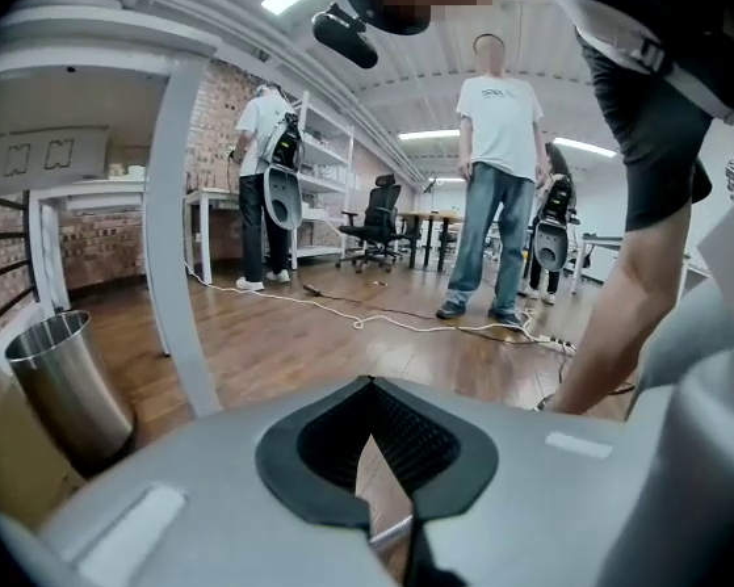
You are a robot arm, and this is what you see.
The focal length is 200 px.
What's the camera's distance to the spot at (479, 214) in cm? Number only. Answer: 89.8
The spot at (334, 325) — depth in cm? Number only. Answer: 92.7
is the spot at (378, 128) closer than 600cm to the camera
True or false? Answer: True.
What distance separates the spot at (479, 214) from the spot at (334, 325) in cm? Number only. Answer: 92.6
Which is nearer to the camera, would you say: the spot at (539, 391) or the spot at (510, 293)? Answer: spot at (539, 391)
